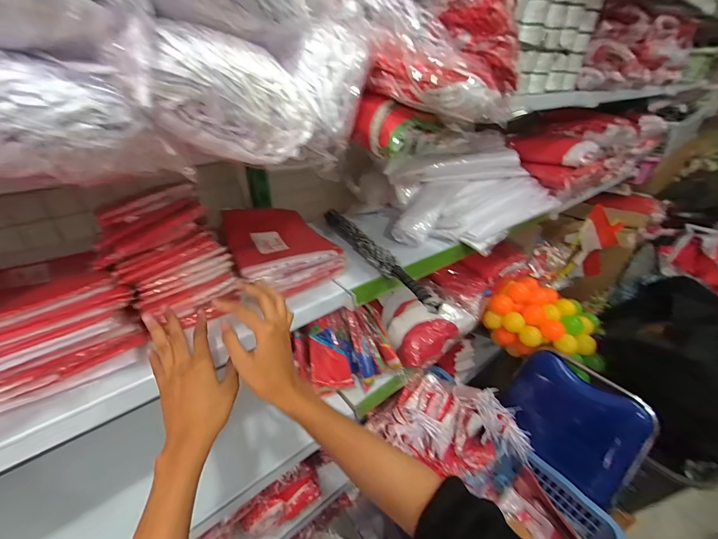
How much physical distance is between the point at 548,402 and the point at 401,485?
91.2 cm

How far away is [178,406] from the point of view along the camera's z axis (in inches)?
13.31

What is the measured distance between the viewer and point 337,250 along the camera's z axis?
2.033 ft

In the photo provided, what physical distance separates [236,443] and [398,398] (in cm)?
46.5

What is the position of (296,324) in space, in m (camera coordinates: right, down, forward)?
(-0.112, 0.097, 0.558)

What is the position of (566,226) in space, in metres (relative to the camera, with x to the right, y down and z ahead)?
(0.932, -0.192, 1.408)

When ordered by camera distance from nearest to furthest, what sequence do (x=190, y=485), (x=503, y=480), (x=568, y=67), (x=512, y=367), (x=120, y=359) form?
(x=190, y=485) → (x=120, y=359) → (x=568, y=67) → (x=503, y=480) → (x=512, y=367)

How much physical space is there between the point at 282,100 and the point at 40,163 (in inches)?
7.09

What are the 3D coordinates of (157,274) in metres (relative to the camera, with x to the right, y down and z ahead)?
(-0.309, 0.007, 0.483)

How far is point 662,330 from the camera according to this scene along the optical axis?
2.612 ft

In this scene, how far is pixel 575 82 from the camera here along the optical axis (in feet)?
3.006

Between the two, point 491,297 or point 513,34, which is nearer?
point 513,34

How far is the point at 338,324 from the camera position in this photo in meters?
0.814

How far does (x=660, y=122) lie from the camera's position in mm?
1413

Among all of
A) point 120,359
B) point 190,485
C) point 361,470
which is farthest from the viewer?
point 120,359

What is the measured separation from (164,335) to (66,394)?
0.162 metres

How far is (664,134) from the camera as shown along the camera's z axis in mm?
1426

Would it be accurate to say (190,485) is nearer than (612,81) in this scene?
Yes

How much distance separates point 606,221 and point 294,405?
56.55 inches

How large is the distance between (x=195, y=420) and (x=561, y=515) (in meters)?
0.966

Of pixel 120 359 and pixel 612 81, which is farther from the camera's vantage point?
pixel 612 81

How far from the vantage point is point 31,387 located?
39.5 cm

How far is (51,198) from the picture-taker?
0.568 meters
